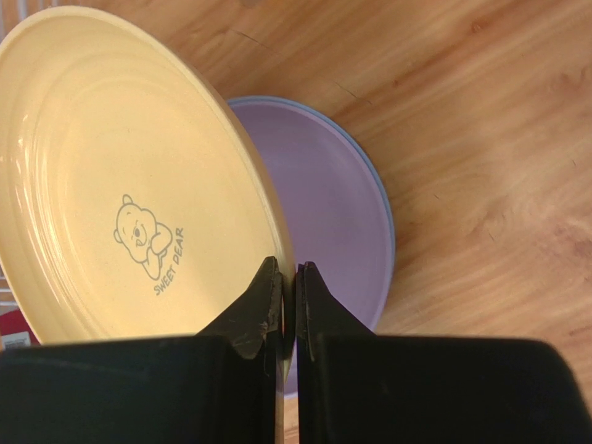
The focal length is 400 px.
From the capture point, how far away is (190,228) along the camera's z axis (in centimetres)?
17.9

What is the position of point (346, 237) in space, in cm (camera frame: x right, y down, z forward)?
(3.4, 1.0, 26.8)

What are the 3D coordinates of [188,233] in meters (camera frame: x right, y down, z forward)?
(-0.049, 0.005, 0.180)

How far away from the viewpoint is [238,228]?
160mm

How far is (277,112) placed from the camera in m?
0.264

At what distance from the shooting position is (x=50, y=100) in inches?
7.45

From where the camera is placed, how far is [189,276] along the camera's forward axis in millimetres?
185

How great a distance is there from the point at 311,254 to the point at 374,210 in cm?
5.9

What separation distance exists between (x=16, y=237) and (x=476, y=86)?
0.921 ft

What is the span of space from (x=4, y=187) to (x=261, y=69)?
18.1 centimetres

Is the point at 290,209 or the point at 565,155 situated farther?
the point at 290,209

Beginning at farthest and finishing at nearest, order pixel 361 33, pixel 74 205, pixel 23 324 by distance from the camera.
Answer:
pixel 23 324, pixel 361 33, pixel 74 205

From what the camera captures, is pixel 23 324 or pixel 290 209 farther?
pixel 23 324

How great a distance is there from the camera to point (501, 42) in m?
0.231

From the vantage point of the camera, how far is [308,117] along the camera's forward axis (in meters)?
0.259

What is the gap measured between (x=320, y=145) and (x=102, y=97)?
0.138 m

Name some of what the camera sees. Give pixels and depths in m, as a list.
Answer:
- yellow plate [116, 185]: 0.194 m

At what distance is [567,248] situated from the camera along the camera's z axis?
0.227m
